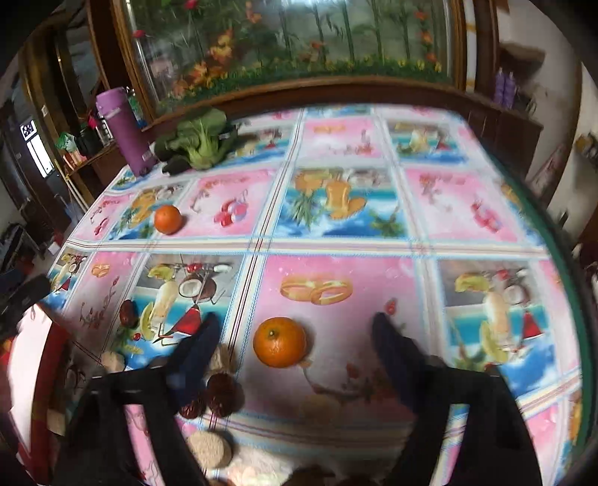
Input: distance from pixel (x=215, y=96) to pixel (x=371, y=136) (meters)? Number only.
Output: 1.077
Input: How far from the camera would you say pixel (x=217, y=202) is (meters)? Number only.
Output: 0.264
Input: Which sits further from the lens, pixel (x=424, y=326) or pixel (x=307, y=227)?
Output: pixel (x=307, y=227)
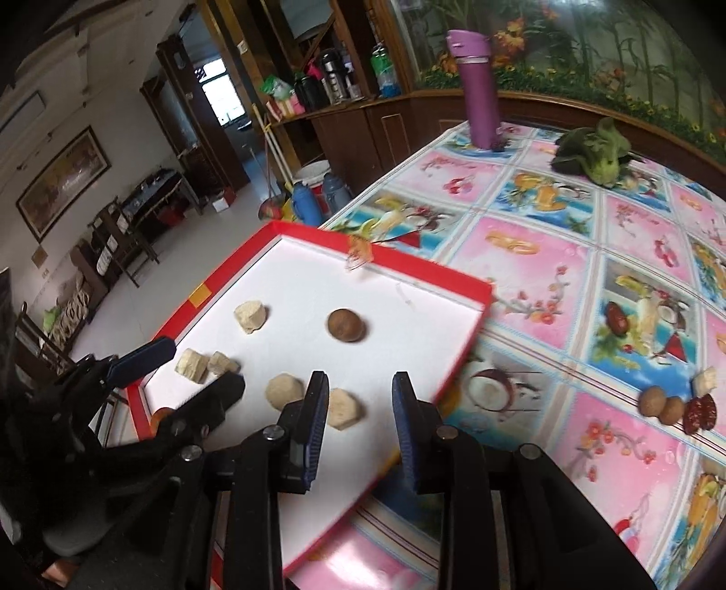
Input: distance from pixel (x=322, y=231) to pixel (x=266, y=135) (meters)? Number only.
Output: 1.897
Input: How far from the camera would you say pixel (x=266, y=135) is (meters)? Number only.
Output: 1.639
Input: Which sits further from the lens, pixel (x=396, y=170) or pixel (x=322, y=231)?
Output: pixel (x=396, y=170)
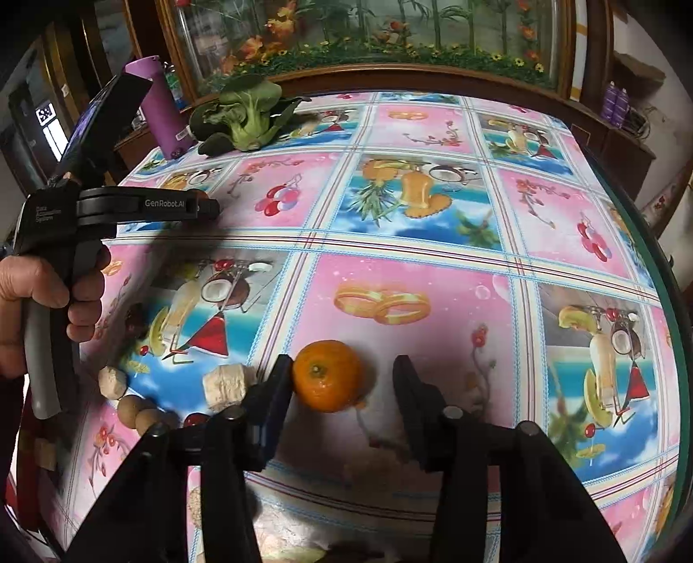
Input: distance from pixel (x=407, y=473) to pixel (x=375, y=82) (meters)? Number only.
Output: 1.171
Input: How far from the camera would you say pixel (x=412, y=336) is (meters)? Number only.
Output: 0.133
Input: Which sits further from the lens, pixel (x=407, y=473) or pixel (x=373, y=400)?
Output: pixel (x=373, y=400)
